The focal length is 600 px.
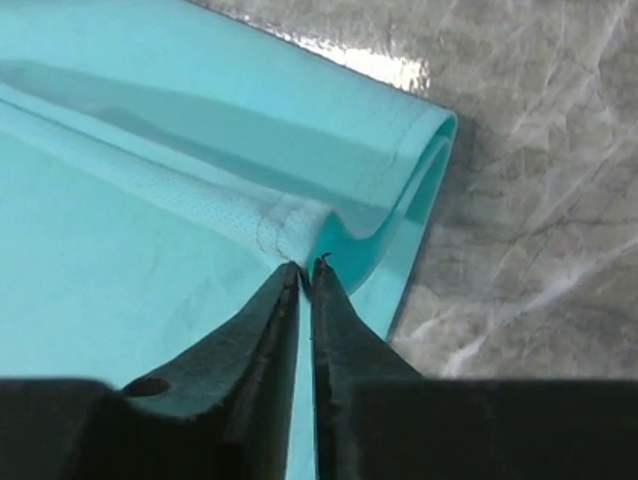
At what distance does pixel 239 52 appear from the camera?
0.724 ft

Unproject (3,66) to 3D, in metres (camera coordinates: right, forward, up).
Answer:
(-0.139, 0.259, 0.077)

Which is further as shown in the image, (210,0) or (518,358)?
(210,0)

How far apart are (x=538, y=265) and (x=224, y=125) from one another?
122 mm

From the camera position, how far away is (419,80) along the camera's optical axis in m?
0.20

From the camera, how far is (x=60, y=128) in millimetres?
236

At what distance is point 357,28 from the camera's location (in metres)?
0.20

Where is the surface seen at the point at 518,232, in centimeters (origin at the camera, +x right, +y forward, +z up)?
(6.4, 19.2, 0.3)

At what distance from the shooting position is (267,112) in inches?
8.55

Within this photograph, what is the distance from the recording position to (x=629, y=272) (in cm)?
18.0

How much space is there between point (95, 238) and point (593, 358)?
0.21 meters

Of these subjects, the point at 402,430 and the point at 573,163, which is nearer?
the point at 402,430

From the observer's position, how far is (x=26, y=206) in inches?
11.19

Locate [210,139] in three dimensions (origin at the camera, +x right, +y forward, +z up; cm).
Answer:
(-4.1, 22.7, 3.8)

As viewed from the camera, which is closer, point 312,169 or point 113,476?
point 113,476

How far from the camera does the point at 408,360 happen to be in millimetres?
215

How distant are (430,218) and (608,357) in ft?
0.23

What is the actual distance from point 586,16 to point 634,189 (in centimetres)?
5.4

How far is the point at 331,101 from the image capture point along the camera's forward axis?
207 mm

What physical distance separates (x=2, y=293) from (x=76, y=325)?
0.05m

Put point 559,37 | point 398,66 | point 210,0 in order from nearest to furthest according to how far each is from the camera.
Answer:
point 559,37
point 398,66
point 210,0

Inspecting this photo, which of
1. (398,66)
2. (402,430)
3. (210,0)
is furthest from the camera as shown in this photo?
(210,0)

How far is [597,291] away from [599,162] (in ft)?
0.13
